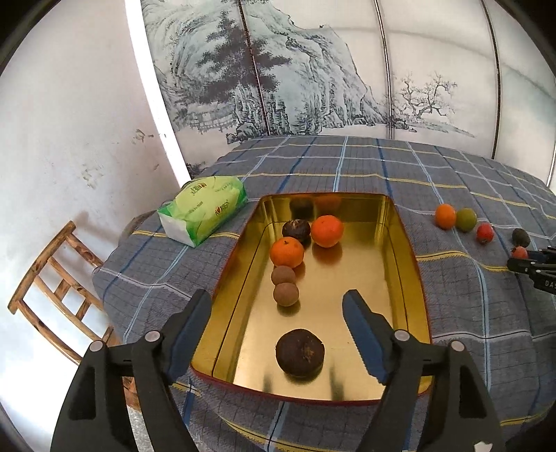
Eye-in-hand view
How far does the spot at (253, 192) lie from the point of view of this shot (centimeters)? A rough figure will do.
41 centimeters
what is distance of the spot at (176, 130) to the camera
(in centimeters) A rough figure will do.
89 centimeters
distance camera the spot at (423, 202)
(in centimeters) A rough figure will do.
30 centimeters
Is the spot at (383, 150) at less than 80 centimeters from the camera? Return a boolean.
true
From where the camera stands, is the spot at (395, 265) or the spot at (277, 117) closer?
the spot at (395, 265)
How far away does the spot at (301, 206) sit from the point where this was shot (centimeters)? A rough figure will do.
29 centimeters
